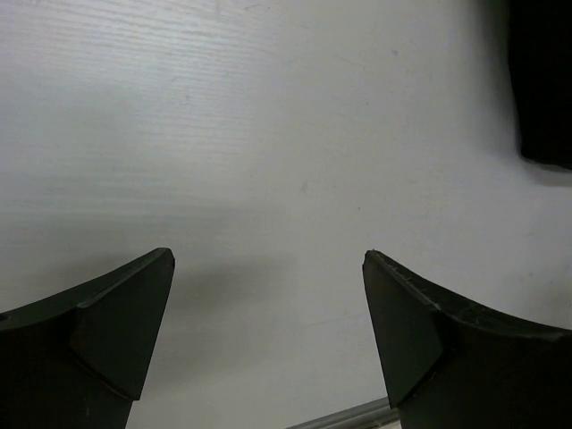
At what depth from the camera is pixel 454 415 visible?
0.07 metres

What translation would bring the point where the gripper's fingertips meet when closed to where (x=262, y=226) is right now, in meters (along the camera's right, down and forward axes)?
(-0.006, -0.011, 0.089)

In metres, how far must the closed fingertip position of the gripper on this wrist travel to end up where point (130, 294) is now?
0.06

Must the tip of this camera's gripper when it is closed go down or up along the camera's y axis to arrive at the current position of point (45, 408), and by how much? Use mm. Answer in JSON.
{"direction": "down", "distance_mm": 23}

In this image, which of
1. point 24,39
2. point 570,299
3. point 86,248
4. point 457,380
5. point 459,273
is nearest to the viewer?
point 457,380

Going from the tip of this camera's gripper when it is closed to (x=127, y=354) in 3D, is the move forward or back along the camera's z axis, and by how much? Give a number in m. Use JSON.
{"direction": "back", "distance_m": 0.043}

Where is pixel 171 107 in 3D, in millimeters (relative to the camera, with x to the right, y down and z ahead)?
(-61, -62, 198)

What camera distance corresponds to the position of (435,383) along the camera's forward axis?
0.265 feet

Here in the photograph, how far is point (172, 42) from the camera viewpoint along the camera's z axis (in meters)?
0.19

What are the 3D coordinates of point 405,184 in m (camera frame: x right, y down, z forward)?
(0.103, -0.027, 0.287)

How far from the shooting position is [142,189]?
20.0 centimetres

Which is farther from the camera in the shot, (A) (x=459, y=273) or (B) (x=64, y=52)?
(A) (x=459, y=273)

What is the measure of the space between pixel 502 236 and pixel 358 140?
21.7 centimetres

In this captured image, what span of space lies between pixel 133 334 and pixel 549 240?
0.47 m

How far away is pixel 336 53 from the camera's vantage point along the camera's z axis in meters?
0.23

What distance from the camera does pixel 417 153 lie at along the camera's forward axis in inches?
11.24

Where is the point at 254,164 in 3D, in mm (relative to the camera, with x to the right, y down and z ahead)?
(-16, -35, 226)

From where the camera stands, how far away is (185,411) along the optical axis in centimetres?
24.4

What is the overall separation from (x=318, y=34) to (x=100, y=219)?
0.18 m

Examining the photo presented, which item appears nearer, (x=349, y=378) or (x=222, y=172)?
(x=222, y=172)

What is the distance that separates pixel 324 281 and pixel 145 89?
18.1cm

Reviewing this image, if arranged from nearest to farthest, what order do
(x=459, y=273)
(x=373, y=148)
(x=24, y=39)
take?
(x=24, y=39) → (x=373, y=148) → (x=459, y=273)

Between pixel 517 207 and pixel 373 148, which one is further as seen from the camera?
pixel 517 207

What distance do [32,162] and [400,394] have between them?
0.19 metres

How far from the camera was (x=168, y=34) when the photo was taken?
0.19m

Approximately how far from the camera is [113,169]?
0.19 m

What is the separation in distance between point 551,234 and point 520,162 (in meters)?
0.12
